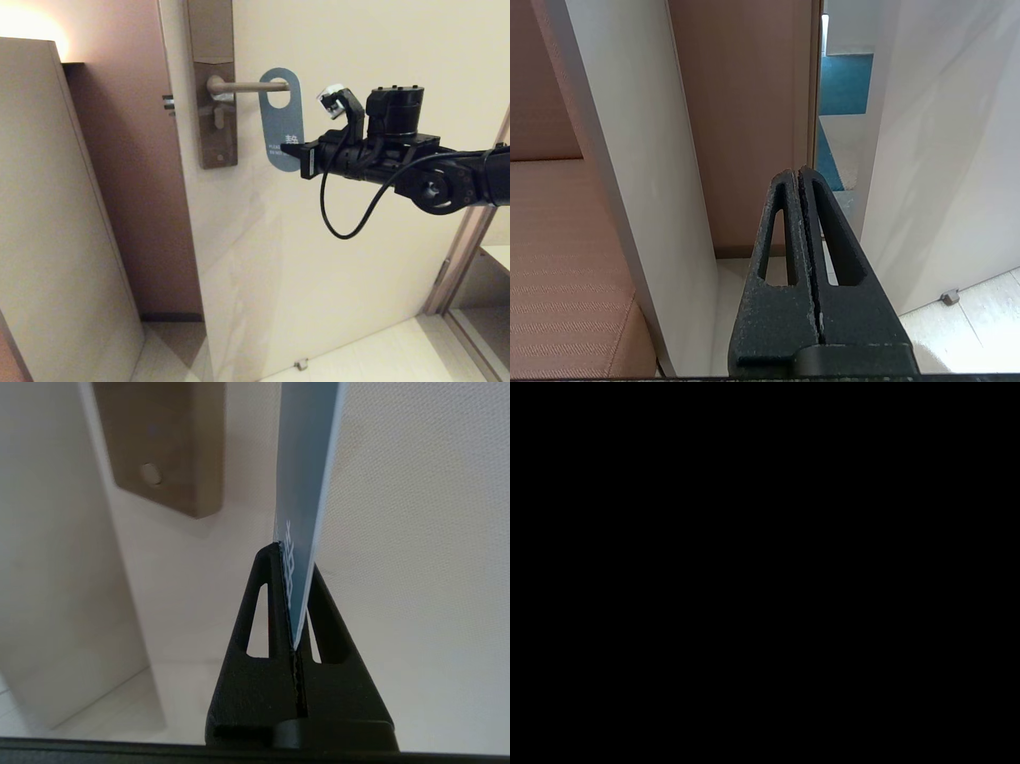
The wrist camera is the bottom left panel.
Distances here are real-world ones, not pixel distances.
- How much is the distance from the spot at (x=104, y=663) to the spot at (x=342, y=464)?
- About 90.4 centimeters.
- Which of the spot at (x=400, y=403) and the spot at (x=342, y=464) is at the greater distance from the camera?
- The spot at (x=342, y=464).
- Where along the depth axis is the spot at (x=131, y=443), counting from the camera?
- About 19.9 centimeters.
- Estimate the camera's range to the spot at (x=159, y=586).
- About 31.6 centimeters.
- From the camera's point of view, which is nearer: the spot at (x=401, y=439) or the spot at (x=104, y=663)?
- The spot at (x=401, y=439).
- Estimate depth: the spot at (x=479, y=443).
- About 12.3 centimeters.
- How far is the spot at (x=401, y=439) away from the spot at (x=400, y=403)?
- About 1.3 centimeters.
